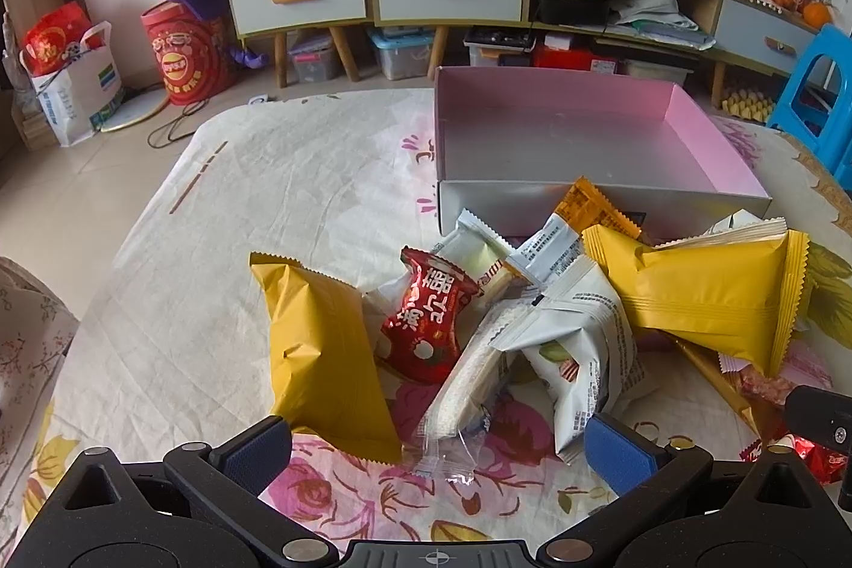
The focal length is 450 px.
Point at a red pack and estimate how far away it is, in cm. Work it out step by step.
Pixel: (424, 351)
Opposite edges: (409, 378), (443, 259)
Size in pixels = sqrt((443 - 409)**2 + (378 - 259)**2) = 124 px
Actual size ~ 6.6 cm
Distance = focal length * actual size / size in pixels = 450 * 6.6 / 124 = 24.0 cm
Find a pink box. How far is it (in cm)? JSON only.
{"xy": [517, 133], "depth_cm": 38.1}
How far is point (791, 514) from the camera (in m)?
0.055
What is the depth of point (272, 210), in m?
0.332
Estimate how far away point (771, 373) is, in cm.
18.3
